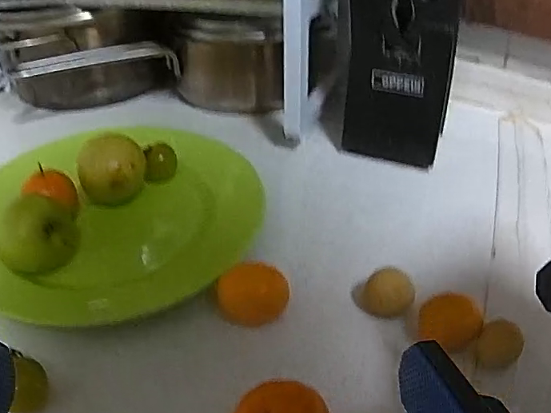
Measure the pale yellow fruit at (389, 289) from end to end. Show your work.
Actual span ≈ 2.8 cm
Edges: (376, 316), (399, 270)
Apparent span = √((399 - 376)² + (316 - 270)²) = 51 px
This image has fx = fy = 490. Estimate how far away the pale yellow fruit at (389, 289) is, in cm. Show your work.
Depth = focal length · actual span / apparent span = 490 · 2.8 / 51 = 26.9 cm
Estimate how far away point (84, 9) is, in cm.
44.1
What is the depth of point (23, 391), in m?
0.210
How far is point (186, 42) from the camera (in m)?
0.456
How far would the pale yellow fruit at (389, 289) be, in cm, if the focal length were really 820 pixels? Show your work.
Depth = focal length · actual span / apparent span = 820 · 2.8 / 51 = 45.0 cm
